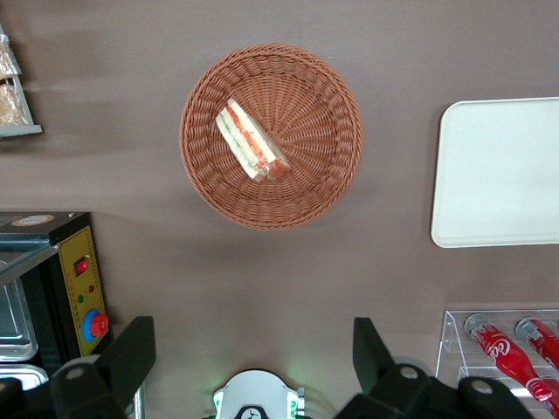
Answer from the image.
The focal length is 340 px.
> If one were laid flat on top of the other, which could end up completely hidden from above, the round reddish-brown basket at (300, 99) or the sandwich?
the sandwich
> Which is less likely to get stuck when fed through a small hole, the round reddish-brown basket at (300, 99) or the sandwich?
the sandwich
